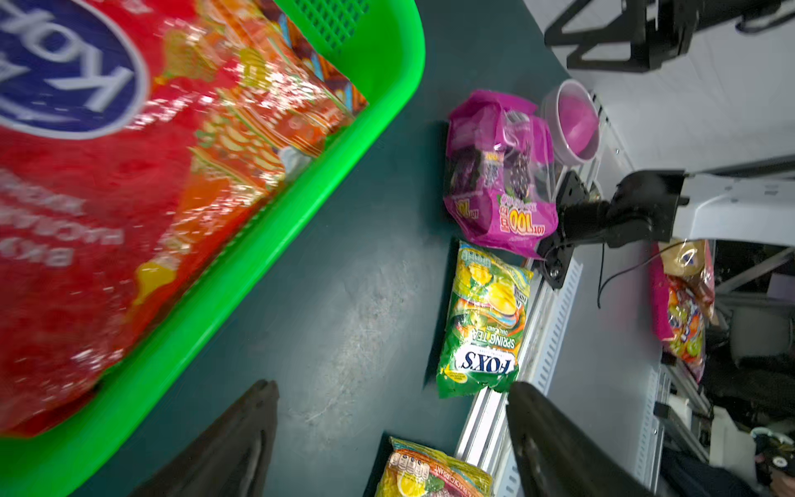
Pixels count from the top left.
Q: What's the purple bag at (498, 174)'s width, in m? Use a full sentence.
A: The estimated width of the purple bag at (498, 174) is 0.135 m.
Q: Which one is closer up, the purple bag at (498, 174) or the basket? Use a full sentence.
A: Of the purple bag at (498, 174) and the basket, the shallower in depth is the basket.
